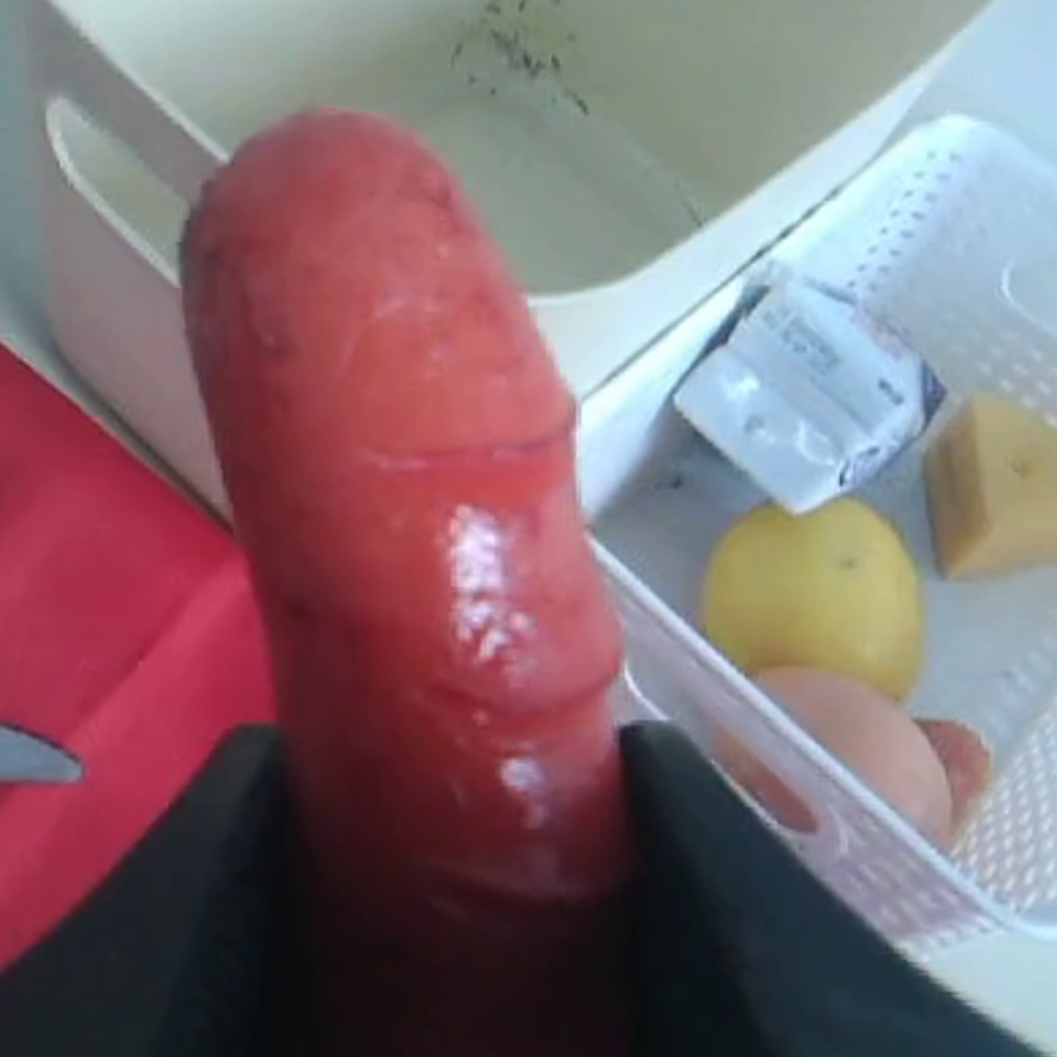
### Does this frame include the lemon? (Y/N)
Y

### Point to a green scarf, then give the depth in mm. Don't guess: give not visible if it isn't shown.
not visible

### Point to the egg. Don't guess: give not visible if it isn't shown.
<887, 743>

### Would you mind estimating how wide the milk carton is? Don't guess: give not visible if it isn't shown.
53 mm

